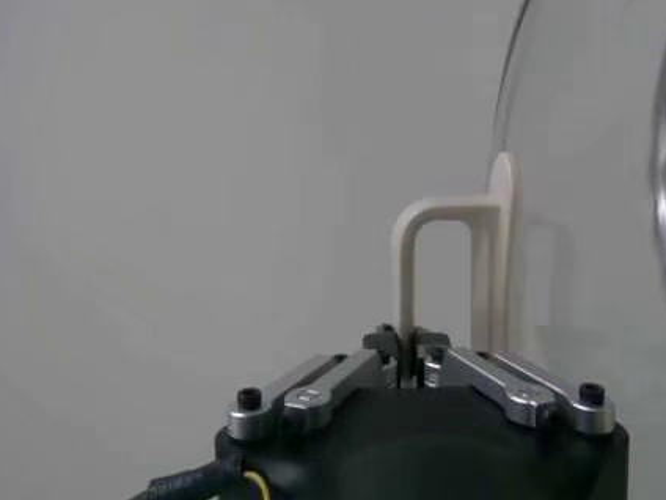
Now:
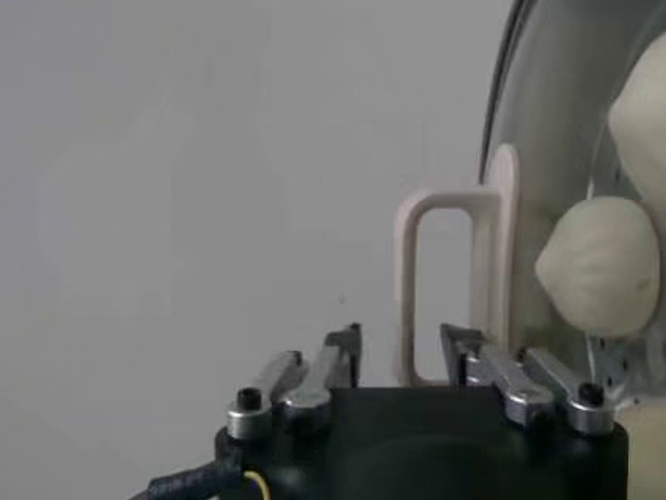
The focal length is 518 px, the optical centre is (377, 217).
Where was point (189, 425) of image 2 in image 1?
[302, 303]
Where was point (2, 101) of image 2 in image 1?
out of view
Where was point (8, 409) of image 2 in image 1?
[132, 266]
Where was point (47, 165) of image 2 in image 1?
[206, 34]
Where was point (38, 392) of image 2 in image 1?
[162, 252]
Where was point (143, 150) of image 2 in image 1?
[298, 27]
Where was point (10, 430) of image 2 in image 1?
[130, 286]
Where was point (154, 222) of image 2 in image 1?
[298, 97]
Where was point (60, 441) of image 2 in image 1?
[175, 303]
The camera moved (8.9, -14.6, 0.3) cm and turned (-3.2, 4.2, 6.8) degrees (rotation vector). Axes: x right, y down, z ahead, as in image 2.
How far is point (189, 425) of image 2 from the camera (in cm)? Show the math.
Same point in image 1: (302, 303)
Lens distortion: small
Without the rotation = (302, 303) rotated by (3.2, -4.2, -6.8) degrees = (273, 285)
Disparity in y = 285 - 425 = -140 px
Pixels from centre = 285 - 217 = 68 px
Depth = (focal length · move down - pixels from centre · move ahead) / disparity = (518 · (-14.6) - 68 · 0.3) / (-140) = (-7562.8 - 20.4) / (-140) = -7583.2 / (-140) = 54.2 cm
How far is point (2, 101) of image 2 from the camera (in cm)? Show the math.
Same point in image 1: out of view, so can't triangulate
Estimated depth ≈ 51.2 cm
